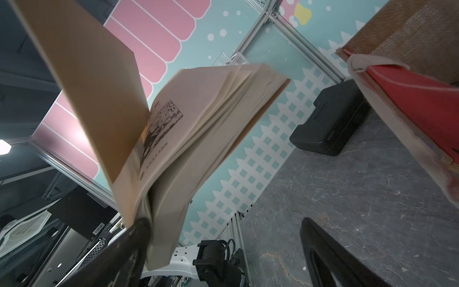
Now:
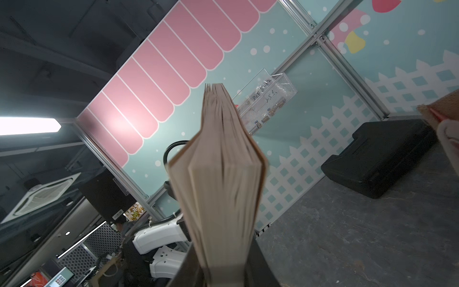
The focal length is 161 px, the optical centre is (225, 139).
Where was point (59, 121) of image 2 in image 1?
[9, 142]
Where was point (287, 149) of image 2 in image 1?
[258, 129]
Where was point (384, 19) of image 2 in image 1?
out of view
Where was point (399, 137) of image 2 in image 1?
[349, 94]
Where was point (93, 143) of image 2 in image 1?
[57, 160]
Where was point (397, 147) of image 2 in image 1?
[347, 104]
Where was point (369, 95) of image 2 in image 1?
[325, 64]
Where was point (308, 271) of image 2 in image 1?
[284, 236]
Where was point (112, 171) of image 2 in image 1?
[84, 186]
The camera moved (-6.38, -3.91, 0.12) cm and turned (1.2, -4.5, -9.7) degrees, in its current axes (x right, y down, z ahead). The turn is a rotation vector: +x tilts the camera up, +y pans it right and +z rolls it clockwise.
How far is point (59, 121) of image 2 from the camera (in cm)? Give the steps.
Match in image 1: (9, 142)
Lens distortion: small
Corrected for the turn = (9, 142) rotated by (-1.2, 4.5, 9.7) degrees = (43, 113)
Disparity in x = 43 - 59 = -16 px
Pixels from centre = 43 - 225 = -182 px
Depth = (focal length × move right - pixels from centre × move ahead) / disparity = (161 × (-6.38) - (-182) × 0.12) / (-16) = (-1027.18 - (-21.84)) / (-16) = -1005.34 / (-16) = 62.8 cm
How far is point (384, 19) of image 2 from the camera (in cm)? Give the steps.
Match in image 1: out of view, so can't triangulate
Depth by eye ≈ 45.7 cm
